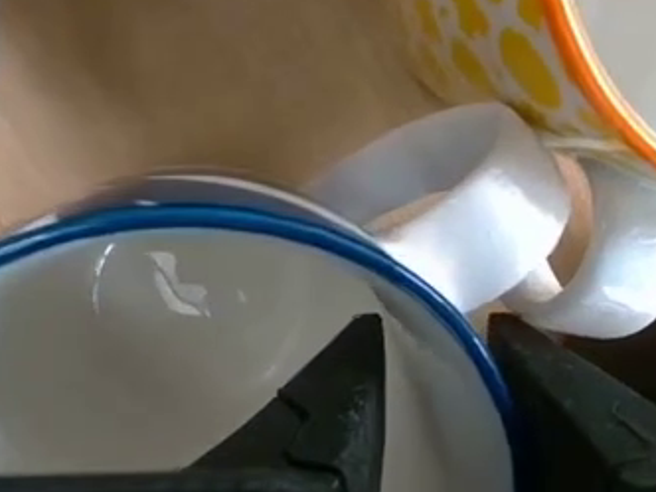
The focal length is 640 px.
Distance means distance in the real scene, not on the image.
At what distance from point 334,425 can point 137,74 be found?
0.399 feet

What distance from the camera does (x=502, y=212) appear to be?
0.101 metres

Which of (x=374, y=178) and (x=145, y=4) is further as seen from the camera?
(x=145, y=4)

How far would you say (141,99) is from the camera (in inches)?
6.41

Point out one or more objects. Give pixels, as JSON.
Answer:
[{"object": "white handle", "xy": [469, 200]}]

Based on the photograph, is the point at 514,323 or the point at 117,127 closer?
the point at 514,323

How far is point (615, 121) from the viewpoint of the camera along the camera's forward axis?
0.253 feet

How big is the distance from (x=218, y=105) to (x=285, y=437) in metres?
0.117

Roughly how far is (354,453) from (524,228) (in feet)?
0.171

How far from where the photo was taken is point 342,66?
16.8cm

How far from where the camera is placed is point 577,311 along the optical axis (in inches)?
4.17

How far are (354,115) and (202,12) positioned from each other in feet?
0.150

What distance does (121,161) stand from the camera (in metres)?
0.165

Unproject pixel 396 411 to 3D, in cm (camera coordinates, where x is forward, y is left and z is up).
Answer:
(11.7, -1.3, -3.0)

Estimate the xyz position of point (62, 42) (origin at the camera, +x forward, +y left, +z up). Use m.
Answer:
(0.157, 0.063, 0.049)

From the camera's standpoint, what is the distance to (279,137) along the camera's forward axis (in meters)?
0.170

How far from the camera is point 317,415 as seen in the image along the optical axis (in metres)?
0.070

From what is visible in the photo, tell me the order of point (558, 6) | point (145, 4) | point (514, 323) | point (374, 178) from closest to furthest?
point (558, 6), point (514, 323), point (374, 178), point (145, 4)
